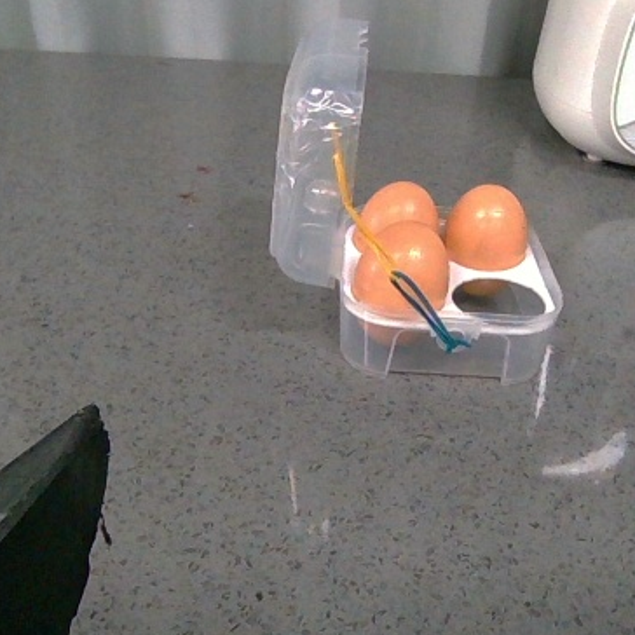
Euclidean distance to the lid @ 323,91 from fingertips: 18.4 cm.
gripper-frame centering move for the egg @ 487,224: 6.8 cm right, 7.2 cm down.
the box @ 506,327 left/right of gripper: Right.
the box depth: 30.1 cm.
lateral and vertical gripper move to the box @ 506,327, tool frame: 6.9 cm right, 9.7 cm down.
